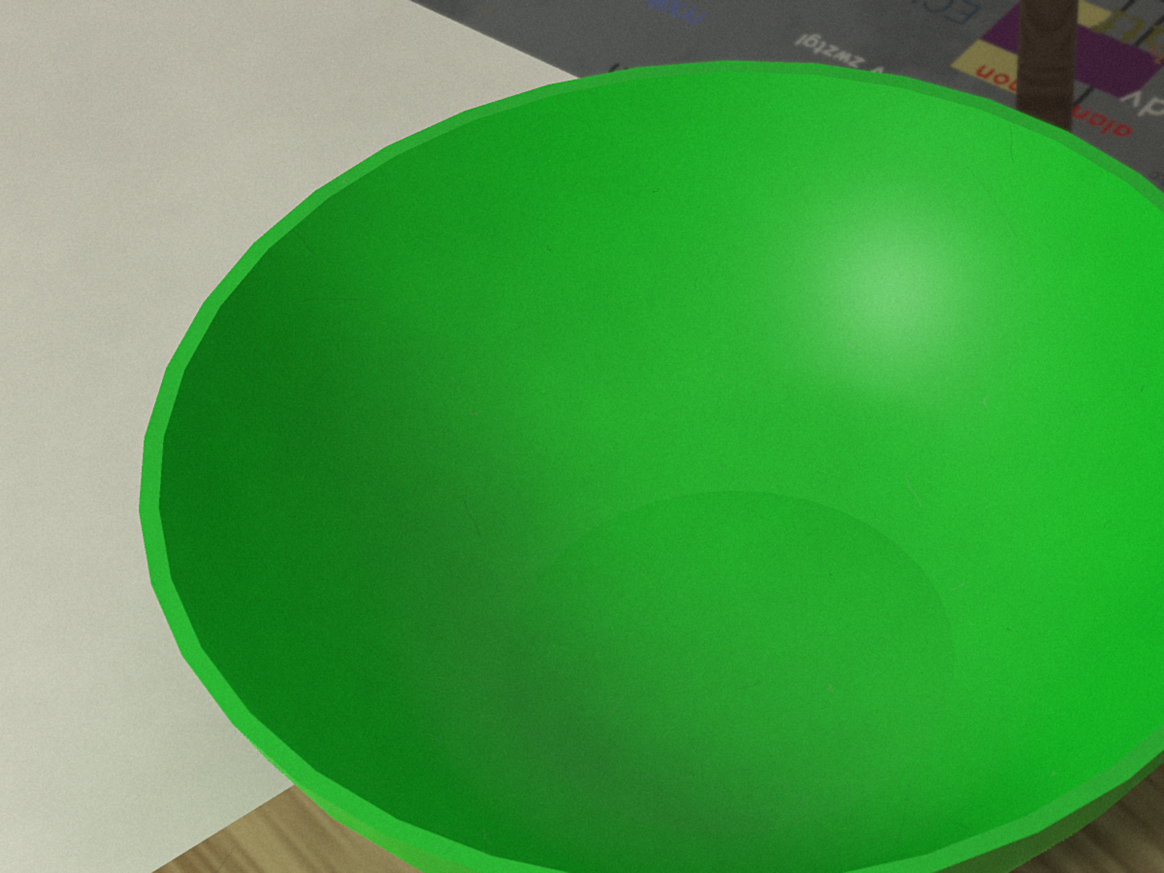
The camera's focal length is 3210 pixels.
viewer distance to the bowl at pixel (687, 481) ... 54.2 centimetres
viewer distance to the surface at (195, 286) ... 59.2 centimetres
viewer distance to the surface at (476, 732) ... 50.5 centimetres
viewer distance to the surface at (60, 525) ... 55.2 centimetres
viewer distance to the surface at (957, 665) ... 51.0 centimetres
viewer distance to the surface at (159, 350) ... 58.1 centimetres
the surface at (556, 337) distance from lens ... 54.5 centimetres
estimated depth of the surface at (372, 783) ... 47.8 centimetres
